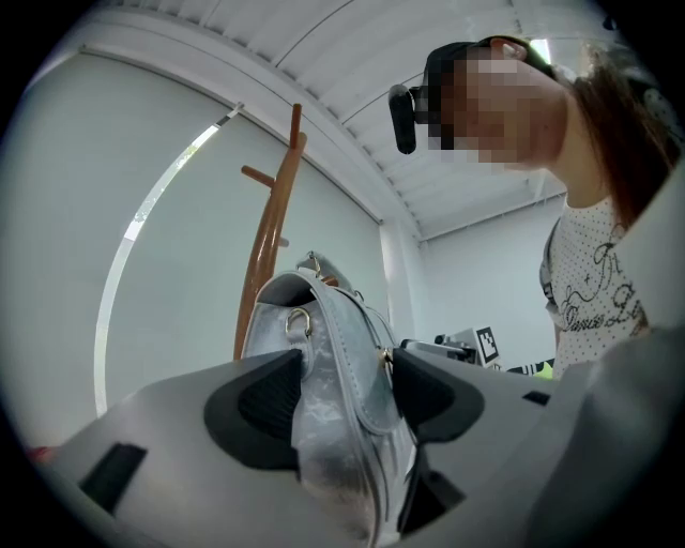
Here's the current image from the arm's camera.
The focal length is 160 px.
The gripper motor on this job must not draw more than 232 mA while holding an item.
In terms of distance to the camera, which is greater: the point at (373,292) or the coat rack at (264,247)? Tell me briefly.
Farther: the point at (373,292)
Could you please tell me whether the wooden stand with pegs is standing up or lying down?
Standing up
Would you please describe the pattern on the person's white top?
It has small dark dots with dark, script-like lettering or drawing on the front.
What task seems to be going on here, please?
Gripping and handling a silver-grey bag
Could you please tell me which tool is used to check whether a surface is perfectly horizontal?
A spirit level
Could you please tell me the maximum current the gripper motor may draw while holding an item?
The gripper motor may draw at most 232 mA.
